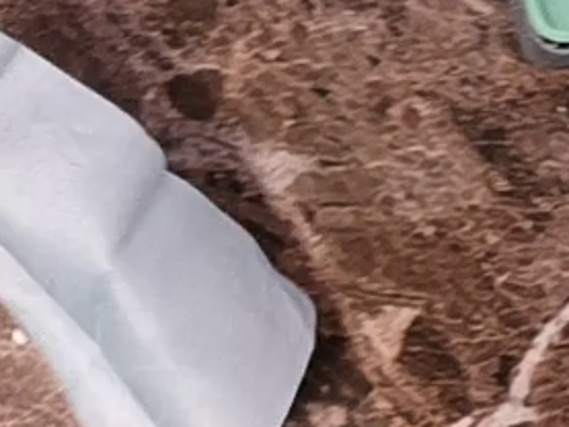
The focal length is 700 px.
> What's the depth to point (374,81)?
19.2 cm
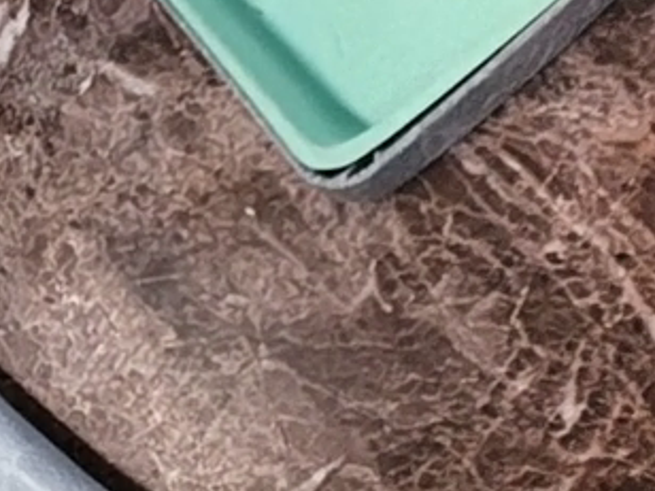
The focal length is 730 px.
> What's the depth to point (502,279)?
11.4 cm
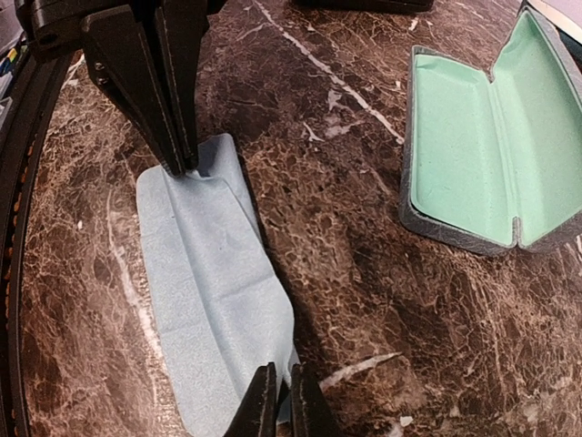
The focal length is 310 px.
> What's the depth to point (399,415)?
10.8 cm
